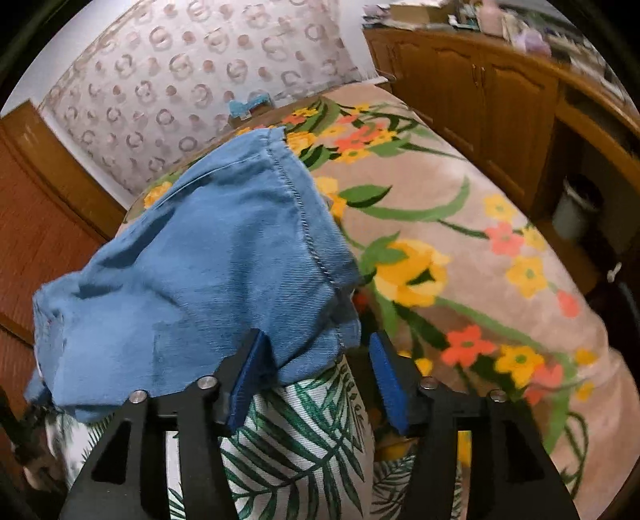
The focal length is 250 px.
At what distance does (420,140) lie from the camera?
1.600 ft

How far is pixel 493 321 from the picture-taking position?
0.247 metres

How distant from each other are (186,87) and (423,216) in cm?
176.1

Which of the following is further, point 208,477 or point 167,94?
point 167,94

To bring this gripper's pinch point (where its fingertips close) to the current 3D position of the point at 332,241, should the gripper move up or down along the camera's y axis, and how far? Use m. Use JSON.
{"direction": "up", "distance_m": 0.052}

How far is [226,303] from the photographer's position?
12.0 centimetres

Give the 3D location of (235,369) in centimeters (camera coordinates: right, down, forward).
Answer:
(-3.0, 3.2, 8.0)

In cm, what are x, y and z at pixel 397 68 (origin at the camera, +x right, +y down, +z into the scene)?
(46.9, -126.5, 110.5)

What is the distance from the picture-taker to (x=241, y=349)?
0.303 ft

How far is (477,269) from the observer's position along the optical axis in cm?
29.0

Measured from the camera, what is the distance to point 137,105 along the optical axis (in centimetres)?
109.7

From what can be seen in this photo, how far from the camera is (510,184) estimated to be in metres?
0.808

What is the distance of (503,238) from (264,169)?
34.5cm

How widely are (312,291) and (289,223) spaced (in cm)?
3.8

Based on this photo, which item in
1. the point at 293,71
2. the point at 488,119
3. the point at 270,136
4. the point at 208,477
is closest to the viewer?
the point at 208,477

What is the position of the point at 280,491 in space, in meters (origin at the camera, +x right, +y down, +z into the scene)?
(-0.017, 0.088, 0.075)

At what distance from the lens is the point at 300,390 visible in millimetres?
107

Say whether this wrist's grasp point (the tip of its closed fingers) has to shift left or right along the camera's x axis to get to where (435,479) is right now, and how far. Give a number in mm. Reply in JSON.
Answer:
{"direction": "right", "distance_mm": 25}

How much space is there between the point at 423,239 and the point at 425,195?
103mm

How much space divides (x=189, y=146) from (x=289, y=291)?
194.3cm

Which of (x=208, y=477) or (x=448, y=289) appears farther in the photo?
(x=448, y=289)

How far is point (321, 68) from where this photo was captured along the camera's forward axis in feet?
4.184

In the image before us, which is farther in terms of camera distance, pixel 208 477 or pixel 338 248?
pixel 338 248

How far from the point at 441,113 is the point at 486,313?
1265 millimetres

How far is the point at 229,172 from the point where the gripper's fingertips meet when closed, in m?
0.120

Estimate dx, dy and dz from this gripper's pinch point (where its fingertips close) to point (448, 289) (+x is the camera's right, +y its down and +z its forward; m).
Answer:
(0.156, -0.020, 0.157)

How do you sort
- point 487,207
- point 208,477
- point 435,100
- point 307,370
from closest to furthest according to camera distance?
point 208,477 → point 307,370 → point 487,207 → point 435,100
